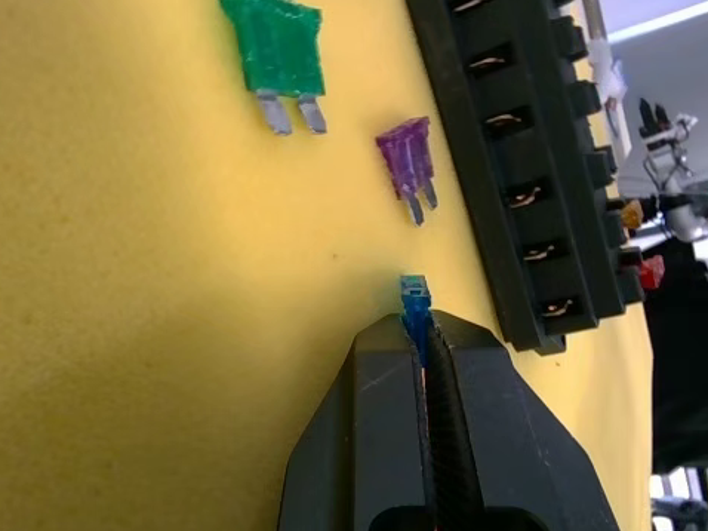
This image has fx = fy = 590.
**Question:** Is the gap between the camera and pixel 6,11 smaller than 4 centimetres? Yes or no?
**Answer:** No

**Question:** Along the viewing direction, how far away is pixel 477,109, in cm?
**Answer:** 15.0

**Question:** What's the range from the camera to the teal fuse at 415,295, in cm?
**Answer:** 10.7

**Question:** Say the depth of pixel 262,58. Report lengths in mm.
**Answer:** 89

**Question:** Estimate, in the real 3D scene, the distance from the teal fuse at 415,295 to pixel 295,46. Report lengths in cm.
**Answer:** 4.7

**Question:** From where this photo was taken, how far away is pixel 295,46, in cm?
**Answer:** 9.5

